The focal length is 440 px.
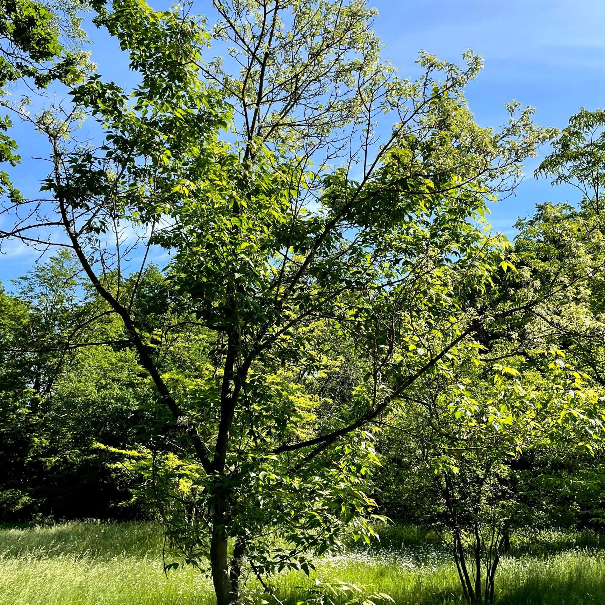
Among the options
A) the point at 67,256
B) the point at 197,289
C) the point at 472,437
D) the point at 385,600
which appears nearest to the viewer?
the point at 197,289

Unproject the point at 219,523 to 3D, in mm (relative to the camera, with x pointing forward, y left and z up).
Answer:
(3143, 580, -1546)

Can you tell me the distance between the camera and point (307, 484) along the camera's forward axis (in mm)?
3179

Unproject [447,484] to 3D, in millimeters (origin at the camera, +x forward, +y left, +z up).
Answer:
(8099, -2678, -3345)

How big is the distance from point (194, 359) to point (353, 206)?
17.7 ft

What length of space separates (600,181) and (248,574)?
30.0 ft

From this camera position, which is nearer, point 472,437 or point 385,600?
point 472,437

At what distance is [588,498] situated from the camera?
7.64 meters

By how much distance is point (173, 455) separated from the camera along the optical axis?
5.23 metres

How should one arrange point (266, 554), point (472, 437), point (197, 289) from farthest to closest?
1. point (266, 554)
2. point (472, 437)
3. point (197, 289)

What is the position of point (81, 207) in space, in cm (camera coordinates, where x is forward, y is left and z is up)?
(326, 162, 70)

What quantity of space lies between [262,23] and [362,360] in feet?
11.6

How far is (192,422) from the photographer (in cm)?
346

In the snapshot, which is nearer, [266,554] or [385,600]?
[266,554]

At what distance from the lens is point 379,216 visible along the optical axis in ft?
11.0

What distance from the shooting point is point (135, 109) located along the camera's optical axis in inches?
132

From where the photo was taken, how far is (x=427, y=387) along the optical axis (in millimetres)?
4382

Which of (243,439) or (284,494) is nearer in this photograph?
(284,494)

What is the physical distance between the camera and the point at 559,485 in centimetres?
808

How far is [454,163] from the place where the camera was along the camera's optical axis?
3.11m

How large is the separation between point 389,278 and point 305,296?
31.6 inches

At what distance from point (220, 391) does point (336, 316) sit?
143 cm

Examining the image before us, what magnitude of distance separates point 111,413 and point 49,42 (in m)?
15.6
